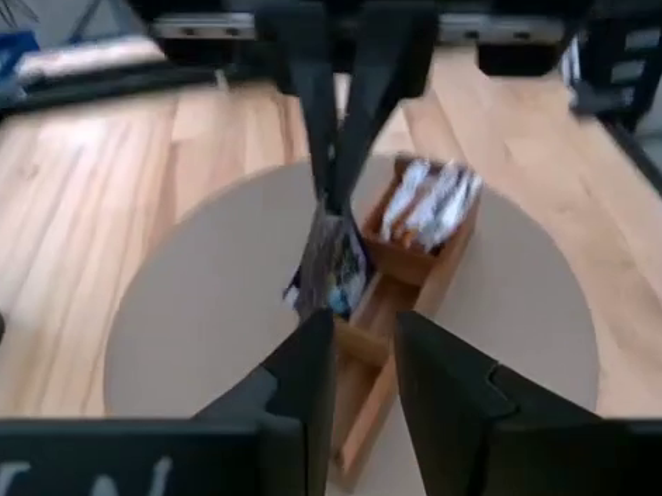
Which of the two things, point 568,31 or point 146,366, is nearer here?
point 568,31

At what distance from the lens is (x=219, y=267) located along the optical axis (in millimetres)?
407

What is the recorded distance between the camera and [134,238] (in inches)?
17.53

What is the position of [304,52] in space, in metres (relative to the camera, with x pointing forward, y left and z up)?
(0.171, 0.010, 0.073)

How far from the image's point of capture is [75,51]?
27.72 inches

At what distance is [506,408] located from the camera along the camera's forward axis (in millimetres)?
61

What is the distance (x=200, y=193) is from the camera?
1.567 feet

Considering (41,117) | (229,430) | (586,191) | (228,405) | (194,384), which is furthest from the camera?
(41,117)

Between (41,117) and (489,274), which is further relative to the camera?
(41,117)

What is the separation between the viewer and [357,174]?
17.7 cm

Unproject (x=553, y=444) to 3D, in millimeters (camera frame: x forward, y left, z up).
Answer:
(45, -22, -20)

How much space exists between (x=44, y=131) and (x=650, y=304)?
69.1cm

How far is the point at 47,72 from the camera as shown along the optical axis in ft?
2.166

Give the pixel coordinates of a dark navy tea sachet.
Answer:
(329,270)

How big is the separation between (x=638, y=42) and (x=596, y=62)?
0.185 ft

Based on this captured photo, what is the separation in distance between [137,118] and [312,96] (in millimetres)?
489

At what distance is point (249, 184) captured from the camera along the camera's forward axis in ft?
1.560

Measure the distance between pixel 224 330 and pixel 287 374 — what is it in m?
0.307
